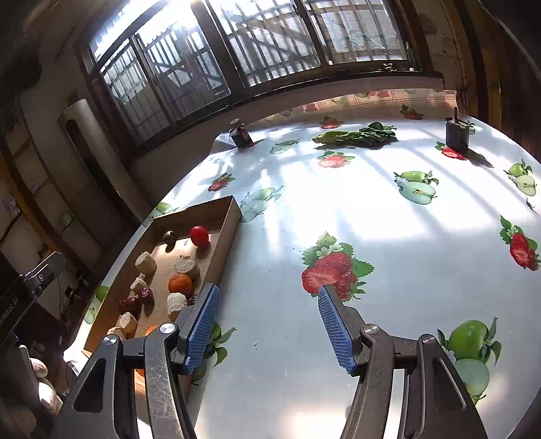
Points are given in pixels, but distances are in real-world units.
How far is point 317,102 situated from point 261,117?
74.0cm

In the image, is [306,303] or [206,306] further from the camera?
[306,303]

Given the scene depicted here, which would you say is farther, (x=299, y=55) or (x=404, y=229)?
(x=299, y=55)

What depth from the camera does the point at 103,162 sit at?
1342 millimetres

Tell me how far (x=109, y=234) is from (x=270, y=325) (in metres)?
2.058

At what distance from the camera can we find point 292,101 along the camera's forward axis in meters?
1.122

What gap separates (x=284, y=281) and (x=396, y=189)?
0.669ft

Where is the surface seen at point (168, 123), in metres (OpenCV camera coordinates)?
(-0.860, -0.833, 1.498)

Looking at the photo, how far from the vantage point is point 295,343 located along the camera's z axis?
0.156 metres

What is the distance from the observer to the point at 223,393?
13.3 centimetres

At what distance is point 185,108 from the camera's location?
1.439 metres

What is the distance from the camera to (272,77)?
117.4 centimetres

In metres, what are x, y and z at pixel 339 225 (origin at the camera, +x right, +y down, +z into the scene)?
(0.086, 0.006, 0.247)

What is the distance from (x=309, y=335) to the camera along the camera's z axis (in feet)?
0.518

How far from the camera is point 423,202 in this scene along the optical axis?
222 mm

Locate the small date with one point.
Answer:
[193, 300]

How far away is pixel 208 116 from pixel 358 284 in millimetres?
1456

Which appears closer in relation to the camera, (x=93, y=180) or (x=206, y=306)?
(x=206, y=306)
